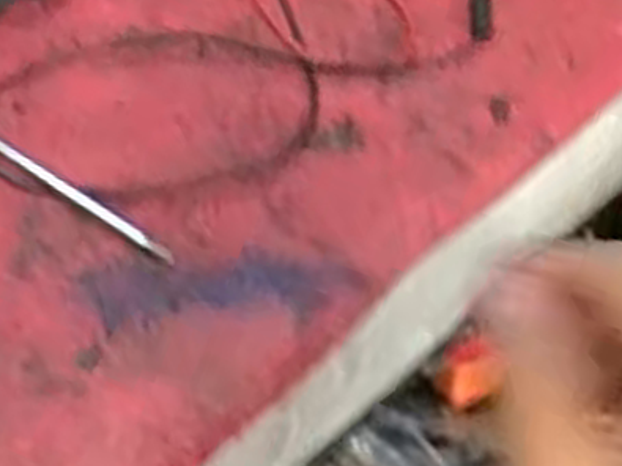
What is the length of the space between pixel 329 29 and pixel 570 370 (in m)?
0.22

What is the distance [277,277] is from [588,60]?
0.17m

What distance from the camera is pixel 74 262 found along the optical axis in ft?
1.35

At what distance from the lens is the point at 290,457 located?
0.45 metres

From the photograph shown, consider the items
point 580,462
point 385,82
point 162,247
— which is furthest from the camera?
point 385,82

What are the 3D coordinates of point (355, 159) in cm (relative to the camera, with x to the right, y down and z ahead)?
(1.6, -2.6, 44.0)

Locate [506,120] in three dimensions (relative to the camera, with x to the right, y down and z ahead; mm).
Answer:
(72, -42, 460)

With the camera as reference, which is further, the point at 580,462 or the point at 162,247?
the point at 162,247

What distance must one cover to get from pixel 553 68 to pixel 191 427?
0.20 m

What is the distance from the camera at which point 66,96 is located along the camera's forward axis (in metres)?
0.46

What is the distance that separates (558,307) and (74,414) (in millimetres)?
151

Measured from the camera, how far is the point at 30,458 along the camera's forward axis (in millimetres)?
363

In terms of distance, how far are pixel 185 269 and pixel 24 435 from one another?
2.99 inches

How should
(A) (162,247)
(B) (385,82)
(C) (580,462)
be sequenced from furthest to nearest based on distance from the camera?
(B) (385,82)
(A) (162,247)
(C) (580,462)

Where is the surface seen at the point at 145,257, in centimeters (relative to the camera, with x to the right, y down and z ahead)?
(-5.5, 0.8, 41.2)

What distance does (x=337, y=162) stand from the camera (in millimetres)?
439

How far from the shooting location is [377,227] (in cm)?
42.0

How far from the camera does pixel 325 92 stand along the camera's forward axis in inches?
18.24

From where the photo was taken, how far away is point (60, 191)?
42.9 cm

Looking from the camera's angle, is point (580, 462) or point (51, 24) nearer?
point (580, 462)

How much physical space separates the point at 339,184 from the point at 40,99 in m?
0.12

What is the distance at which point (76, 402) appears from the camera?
0.38m
